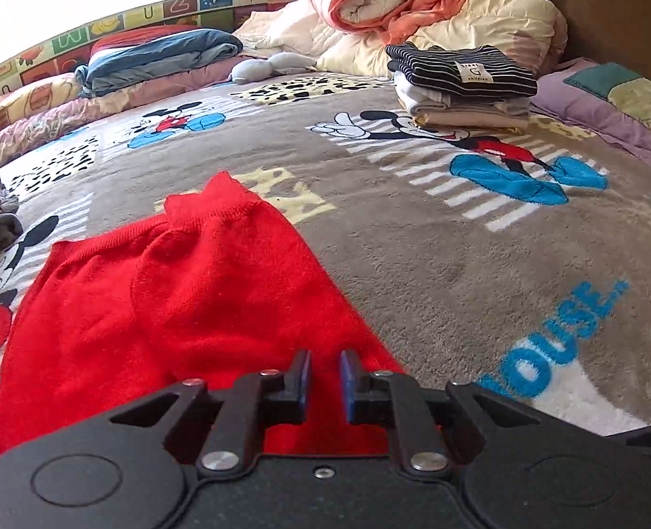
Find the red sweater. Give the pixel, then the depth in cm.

(172, 302), 17cm

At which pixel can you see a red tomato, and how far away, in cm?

I can't find the red tomato in this picture.

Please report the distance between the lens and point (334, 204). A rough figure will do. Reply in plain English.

About 29cm.

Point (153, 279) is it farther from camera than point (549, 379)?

yes

